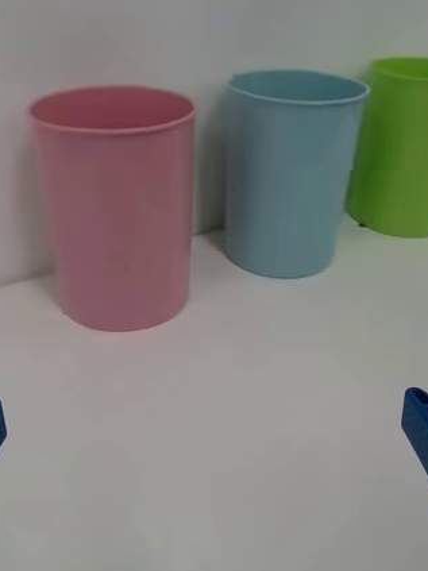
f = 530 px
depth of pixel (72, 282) Roughly 22.0 in
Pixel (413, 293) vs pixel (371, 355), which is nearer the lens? Pixel (371, 355)
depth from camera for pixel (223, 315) Roughly 23.9 in
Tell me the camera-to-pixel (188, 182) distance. Roughly 21.3 in
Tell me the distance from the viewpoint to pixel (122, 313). Roughly 22.1 in
